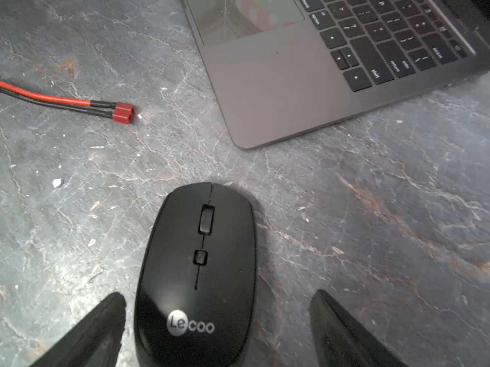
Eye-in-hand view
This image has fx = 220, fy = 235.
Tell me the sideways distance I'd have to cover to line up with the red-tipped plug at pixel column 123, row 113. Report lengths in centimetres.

left by 6.7cm

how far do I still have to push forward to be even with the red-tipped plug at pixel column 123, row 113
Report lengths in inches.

3.7in

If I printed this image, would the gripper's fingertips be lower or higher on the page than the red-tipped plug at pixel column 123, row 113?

lower

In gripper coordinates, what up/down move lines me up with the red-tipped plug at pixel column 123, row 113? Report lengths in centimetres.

up by 6.3cm

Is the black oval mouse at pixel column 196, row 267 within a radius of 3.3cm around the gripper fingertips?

yes

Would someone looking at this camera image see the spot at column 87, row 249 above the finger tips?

yes

